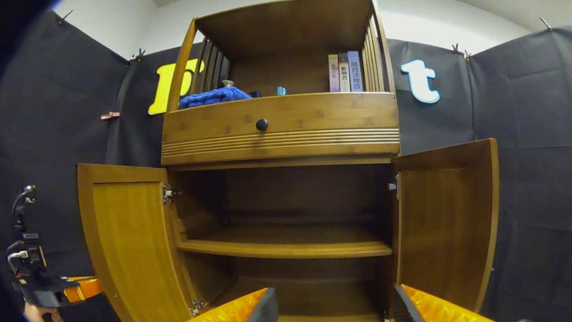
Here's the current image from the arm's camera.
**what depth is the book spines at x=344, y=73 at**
roughly 26.9in

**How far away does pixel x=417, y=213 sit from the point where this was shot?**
roughly 12.8in

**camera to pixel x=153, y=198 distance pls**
roughly 17.9in

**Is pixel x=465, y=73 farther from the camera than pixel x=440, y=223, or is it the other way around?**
pixel x=465, y=73

